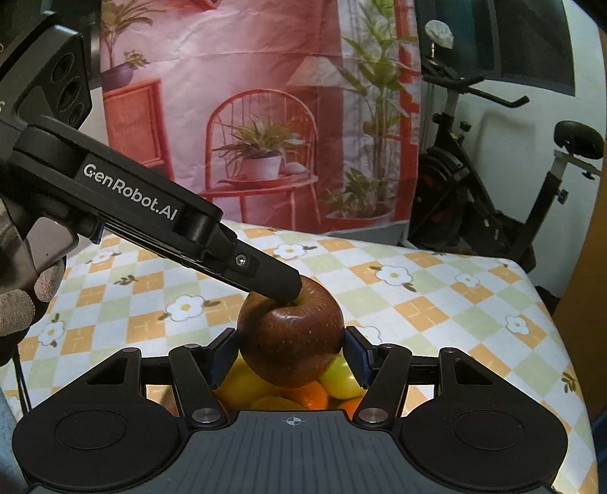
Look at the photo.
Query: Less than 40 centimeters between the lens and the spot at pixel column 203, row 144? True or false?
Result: False
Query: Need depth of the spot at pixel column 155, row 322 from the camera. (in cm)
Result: 33.6 centimeters
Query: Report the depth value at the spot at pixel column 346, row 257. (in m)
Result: 0.458 meters
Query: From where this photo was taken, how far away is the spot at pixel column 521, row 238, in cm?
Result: 78.8 centimeters
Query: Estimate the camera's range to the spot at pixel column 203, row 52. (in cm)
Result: 69.5 centimeters
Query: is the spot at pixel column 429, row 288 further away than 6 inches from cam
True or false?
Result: True
